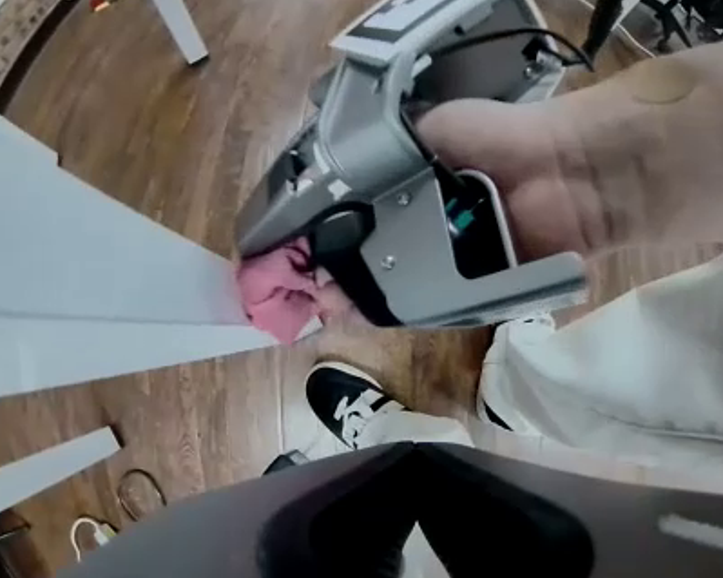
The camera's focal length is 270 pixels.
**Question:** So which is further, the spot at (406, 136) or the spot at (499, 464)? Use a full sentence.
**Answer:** Of the pair the spot at (406, 136) and the spot at (499, 464), the one farther out is the spot at (406, 136).

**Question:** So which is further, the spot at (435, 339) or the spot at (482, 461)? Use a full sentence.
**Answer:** Of the pair the spot at (435, 339) and the spot at (482, 461), the one farther out is the spot at (435, 339).

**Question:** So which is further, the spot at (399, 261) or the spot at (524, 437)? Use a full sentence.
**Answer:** Of the pair the spot at (399, 261) and the spot at (524, 437), the one farther out is the spot at (524, 437).

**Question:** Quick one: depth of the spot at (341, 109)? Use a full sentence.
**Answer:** Measured from the camera, the spot at (341, 109) is 9.8 cm away.

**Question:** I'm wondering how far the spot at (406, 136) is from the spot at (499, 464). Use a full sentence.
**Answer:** Measured point to point, the spot at (499, 464) and the spot at (406, 136) are 10.8 cm apart.

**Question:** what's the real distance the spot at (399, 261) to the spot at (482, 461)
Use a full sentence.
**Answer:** The actual distance between the spot at (399, 261) and the spot at (482, 461) is close to 7.0 cm.

